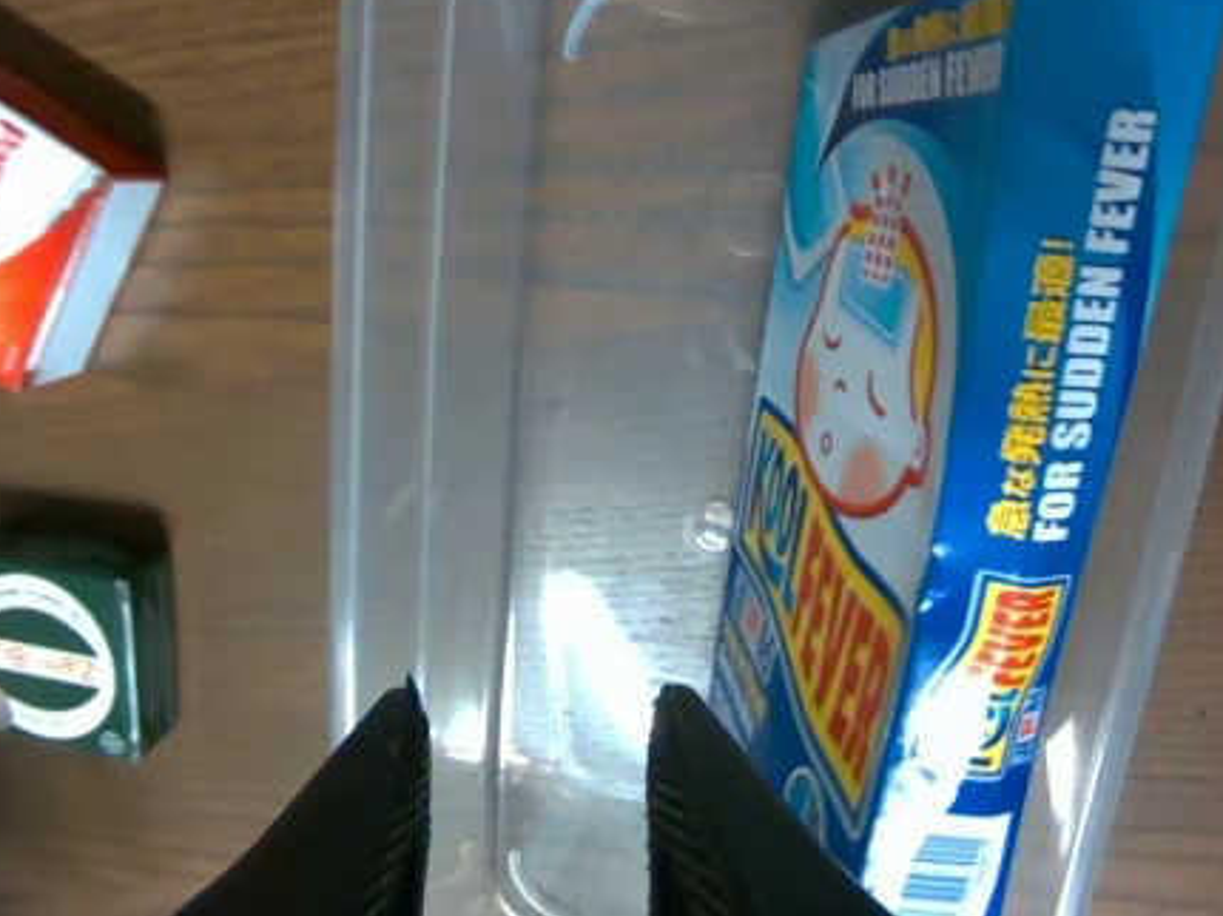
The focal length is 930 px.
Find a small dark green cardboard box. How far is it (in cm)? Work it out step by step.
Pixel: (63, 598)
Edge pixels: (65, 539), (65, 743)
Size in the image = 743 − 539 = 204 px
Physical size ≈ 6.5 cm
Distance = focal length × physical size ÷ size in the image = 930 × 6.5 ÷ 204 = 29.6 cm
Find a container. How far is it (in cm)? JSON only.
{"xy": [567, 66], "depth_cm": 23.1}
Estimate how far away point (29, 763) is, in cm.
32.8
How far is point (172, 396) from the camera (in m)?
0.279
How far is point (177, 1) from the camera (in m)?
0.249
